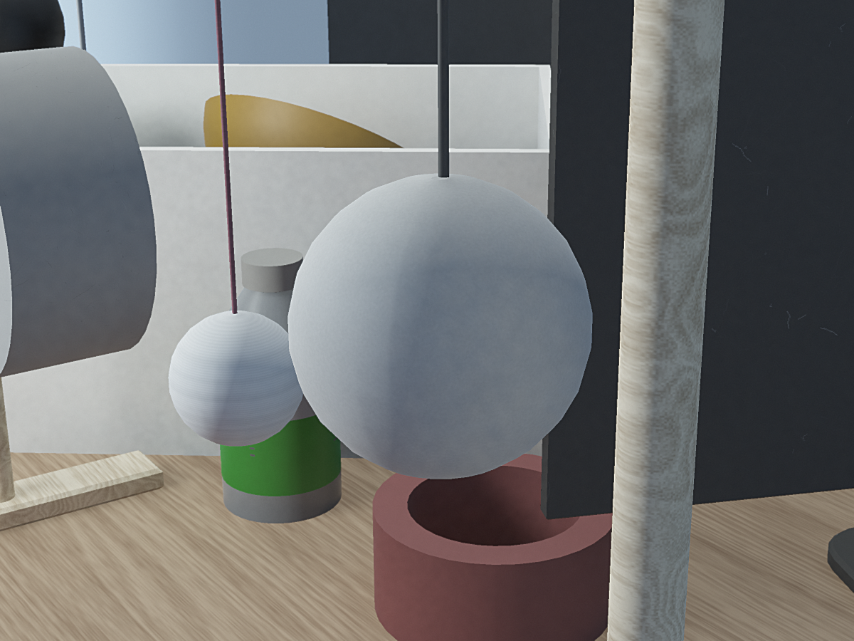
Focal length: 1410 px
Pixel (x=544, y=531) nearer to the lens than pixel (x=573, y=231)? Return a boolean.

false

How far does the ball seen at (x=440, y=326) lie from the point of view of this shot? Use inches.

10.9 inches

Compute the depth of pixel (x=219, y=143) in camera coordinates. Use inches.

32.5 inches

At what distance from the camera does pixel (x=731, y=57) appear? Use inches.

19.2 inches

